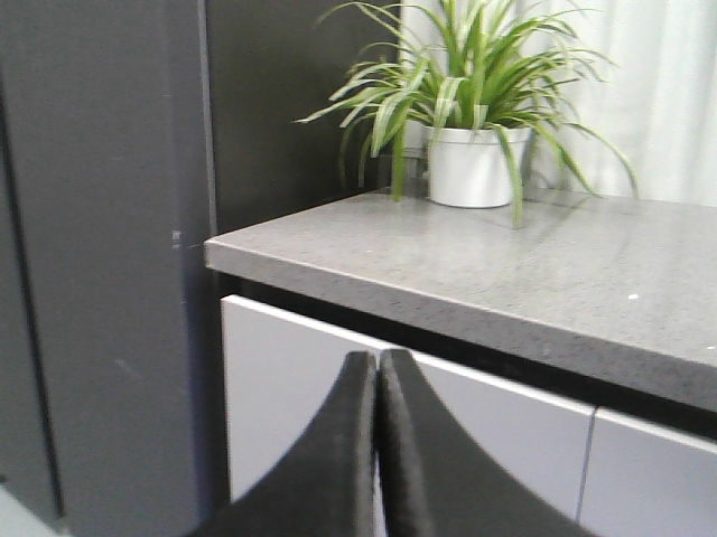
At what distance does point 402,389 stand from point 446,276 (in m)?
0.51

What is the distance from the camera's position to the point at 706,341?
0.45 m

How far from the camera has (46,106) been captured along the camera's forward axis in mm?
873

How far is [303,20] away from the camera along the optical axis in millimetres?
872

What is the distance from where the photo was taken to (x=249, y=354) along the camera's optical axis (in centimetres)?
70.9

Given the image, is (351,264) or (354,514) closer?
(354,514)

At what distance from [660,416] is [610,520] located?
0.10m

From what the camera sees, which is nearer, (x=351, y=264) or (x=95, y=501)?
(x=351, y=264)

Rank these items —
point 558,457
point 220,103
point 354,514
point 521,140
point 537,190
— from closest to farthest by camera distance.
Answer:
1. point 354,514
2. point 558,457
3. point 220,103
4. point 521,140
5. point 537,190

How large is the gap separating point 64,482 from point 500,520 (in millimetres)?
1304

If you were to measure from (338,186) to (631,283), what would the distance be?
0.55 meters

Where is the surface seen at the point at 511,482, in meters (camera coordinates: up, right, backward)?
(-0.031, 0.021, -0.071)

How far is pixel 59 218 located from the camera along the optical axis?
93.0cm

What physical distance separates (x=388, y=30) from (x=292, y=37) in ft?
0.88

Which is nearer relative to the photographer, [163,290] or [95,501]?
[163,290]

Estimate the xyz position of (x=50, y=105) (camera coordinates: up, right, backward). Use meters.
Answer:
(0.215, -0.453, -0.865)

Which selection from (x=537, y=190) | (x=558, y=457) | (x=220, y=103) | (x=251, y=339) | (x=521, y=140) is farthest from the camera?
(x=537, y=190)

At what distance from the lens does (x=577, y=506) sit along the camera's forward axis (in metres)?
0.49

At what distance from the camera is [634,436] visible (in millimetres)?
451

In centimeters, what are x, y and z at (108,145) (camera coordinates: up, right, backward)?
(14.2, -34.1, -80.7)

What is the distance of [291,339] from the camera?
0.66 meters

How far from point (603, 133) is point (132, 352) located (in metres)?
0.90

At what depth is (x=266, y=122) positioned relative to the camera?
2.791 feet
